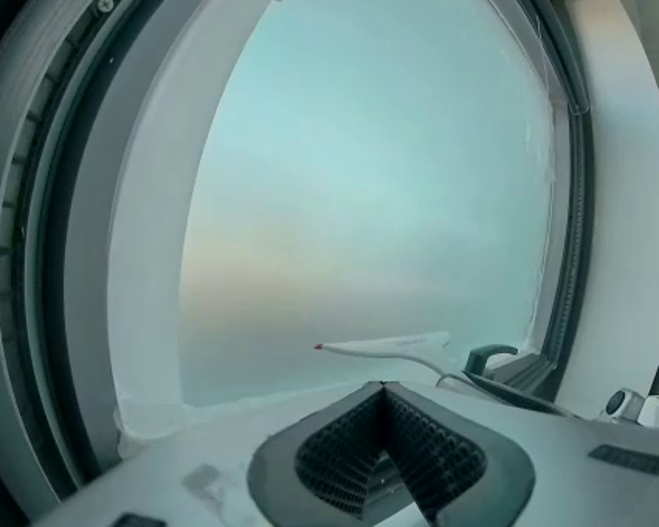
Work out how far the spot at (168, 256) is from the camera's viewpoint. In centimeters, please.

around 13.8 cm

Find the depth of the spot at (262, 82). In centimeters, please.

around 14.7 cm

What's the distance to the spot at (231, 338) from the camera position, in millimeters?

around 161 mm

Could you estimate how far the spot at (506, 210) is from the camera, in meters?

around 0.320 m

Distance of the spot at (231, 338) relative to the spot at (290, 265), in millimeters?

around 67 mm

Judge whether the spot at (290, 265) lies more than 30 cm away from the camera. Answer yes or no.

no

